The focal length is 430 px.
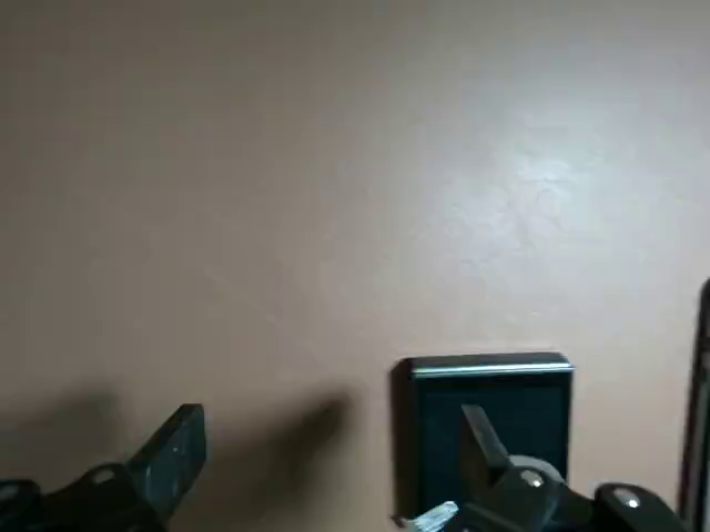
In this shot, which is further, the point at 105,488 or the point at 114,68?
the point at 114,68

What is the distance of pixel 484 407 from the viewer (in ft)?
0.643

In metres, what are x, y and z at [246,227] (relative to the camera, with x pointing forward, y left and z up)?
(0.201, 0.051, 0.021)

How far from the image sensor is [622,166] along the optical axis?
0.197 meters

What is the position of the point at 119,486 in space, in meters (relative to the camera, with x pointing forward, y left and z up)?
(0.092, 0.051, -0.046)

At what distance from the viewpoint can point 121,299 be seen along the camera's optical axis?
20.5 centimetres

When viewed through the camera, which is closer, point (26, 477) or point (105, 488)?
point (105, 488)

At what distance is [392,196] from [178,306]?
0.114 metres

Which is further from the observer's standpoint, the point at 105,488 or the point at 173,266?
the point at 173,266

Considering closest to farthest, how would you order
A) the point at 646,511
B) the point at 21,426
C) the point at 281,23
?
the point at 646,511
the point at 281,23
the point at 21,426

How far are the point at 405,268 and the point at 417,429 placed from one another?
75 mm

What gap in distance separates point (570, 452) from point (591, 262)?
0.095 metres

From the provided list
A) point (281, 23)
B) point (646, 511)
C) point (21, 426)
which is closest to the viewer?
point (646, 511)

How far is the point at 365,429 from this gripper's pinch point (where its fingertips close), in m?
0.062

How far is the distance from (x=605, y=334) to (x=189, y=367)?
0.201 m

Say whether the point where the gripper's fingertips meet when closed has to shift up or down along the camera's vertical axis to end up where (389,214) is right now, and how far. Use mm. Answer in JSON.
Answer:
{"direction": "up", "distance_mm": 77}

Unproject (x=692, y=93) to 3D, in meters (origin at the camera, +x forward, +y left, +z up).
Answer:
(0.193, -0.152, 0.081)

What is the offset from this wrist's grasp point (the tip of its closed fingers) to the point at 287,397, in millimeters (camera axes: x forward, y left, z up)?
(54, 25, -11)

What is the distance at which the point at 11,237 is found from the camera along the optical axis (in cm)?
20.2

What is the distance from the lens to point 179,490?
12.1 cm

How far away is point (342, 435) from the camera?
0.212 metres

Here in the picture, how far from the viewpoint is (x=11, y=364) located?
0.685ft

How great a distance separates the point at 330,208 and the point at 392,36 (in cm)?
8.1

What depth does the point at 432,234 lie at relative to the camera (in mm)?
201

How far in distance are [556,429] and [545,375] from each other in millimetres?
27

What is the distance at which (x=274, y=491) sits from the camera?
21.4cm

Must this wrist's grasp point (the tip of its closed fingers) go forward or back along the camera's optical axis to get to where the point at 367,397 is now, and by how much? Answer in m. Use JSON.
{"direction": "forward", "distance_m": 0.053}
